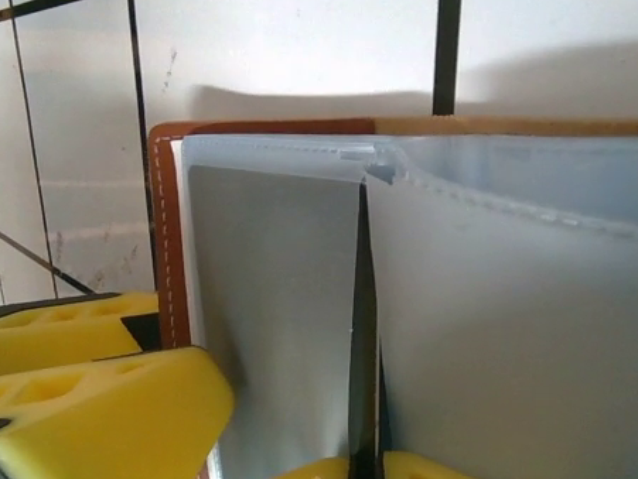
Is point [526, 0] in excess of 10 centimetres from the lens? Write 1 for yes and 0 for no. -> 0
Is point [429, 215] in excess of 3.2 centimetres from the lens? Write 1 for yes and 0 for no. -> 1
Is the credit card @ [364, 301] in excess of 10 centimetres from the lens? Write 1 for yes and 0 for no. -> 0
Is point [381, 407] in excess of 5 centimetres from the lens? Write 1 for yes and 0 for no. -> 1
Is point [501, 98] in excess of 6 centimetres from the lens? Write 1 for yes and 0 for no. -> 1
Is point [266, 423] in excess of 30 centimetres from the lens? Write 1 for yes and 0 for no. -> 0
